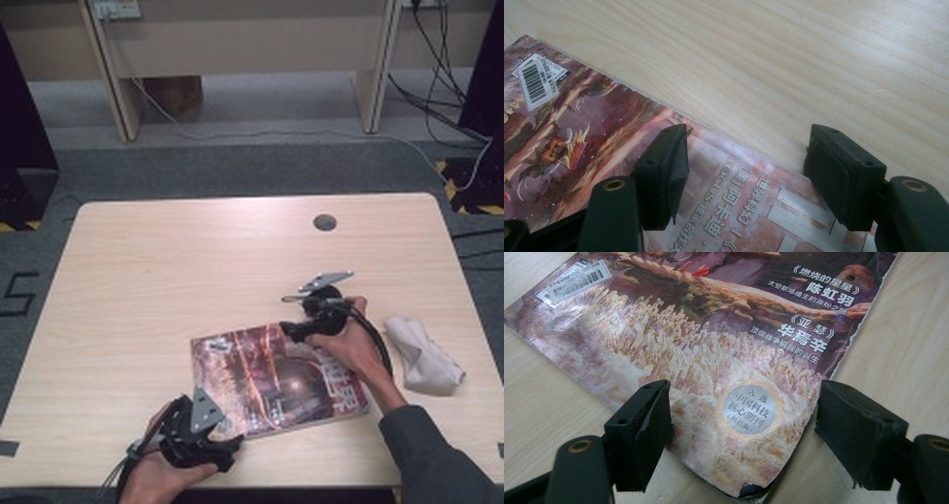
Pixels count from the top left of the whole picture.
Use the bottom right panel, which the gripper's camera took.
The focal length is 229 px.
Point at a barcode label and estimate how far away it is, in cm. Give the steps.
Pixel: (574, 281)
Edges: (549, 295), (606, 267)
Size in pixels = sqrt((606 - 549)**2 + (295 - 267)**2) = 64 px
Physical size ~ 4.3 cm
Distance = focal length * physical size / size in pixels = 229 * 4.3 / 64 = 15.4 cm
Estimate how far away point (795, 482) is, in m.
0.10
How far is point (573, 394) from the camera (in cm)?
12.3
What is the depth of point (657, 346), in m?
0.13
